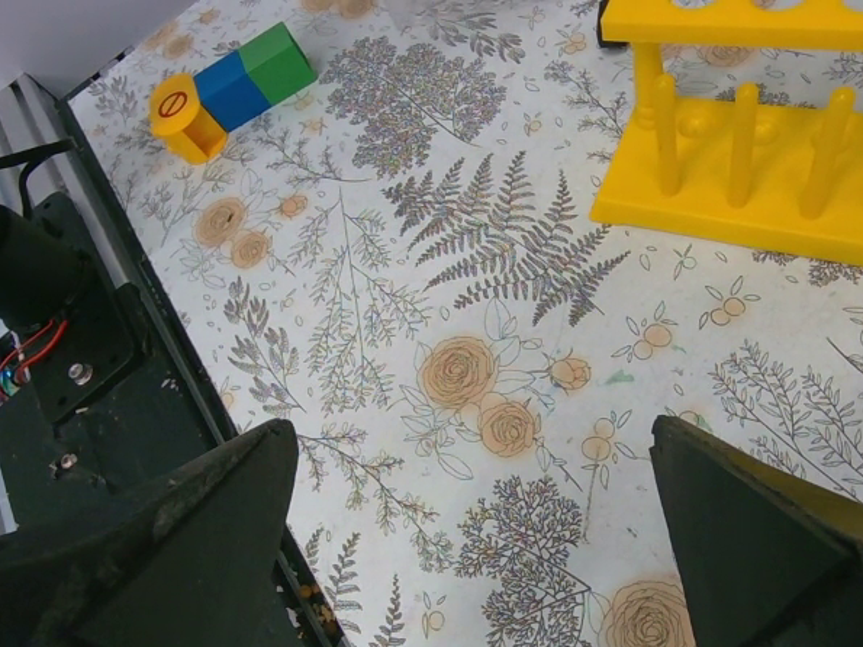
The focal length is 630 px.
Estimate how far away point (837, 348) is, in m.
0.27
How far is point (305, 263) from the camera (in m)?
0.38
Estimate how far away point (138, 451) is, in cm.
35.3
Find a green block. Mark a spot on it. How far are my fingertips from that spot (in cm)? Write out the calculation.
Where the fingertips would meet: pixel (472, 432), depth ≈ 14.9 cm
Green block: pixel (276, 61), depth ≈ 42.8 cm
Ahead = object depth - fingertip depth = 42.8 - 14.9 = 27.9 cm
Right of the fingertips ≈ -13.6 cm
Down from the fingertips ≈ -22.0 cm
Distance = √(ahead² + right² + down²) = √(27.9² + (-13.6)² + (-22.0)²) = 38.0 cm
